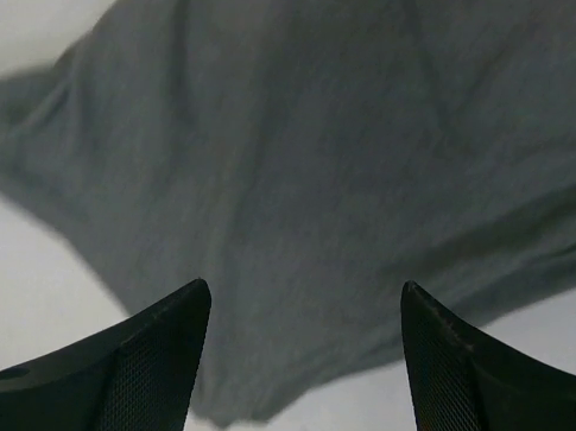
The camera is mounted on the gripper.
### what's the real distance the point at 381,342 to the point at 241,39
7.8 inches

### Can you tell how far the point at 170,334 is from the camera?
4.5 inches

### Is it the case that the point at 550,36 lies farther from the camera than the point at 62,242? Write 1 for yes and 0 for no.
0

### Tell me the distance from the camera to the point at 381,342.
11.7 inches

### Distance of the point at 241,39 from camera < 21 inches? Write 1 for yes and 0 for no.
1

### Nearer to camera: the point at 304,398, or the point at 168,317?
the point at 168,317

